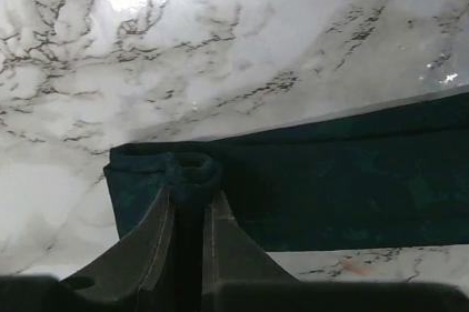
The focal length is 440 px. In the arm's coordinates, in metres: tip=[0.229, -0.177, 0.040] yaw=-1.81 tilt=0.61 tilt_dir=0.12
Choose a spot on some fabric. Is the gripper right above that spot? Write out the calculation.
Fabric: pixel (466, 168)
Going straight down, the gripper lands at: (194, 201)
Offset right in the picture ≈ 0.089 m
Offset up in the picture ≈ 0.011 m
Picture right, in the arm's axes = (cos(yaw), sin(yaw)) = (cos(-1.81), sin(-1.81)) = (-0.237, -0.972)
Picture up, in the arm's axes = (-sin(yaw), cos(yaw)) = (0.972, -0.237)
Move = offset right * picture right + offset up * picture up = 0.089 * (-0.237, -0.972) + 0.011 * (0.972, -0.237) = (-0.010, -0.089) m
Goal = tip + move = (0.229, -0.177) + (-0.010, -0.089) = (0.219, -0.266) m
Distance to move = sqrt((-0.010)^2 + (-0.089)^2) = 0.090 m
Lined up (within 0.02 m)? 0.090 >= 0.02, so no
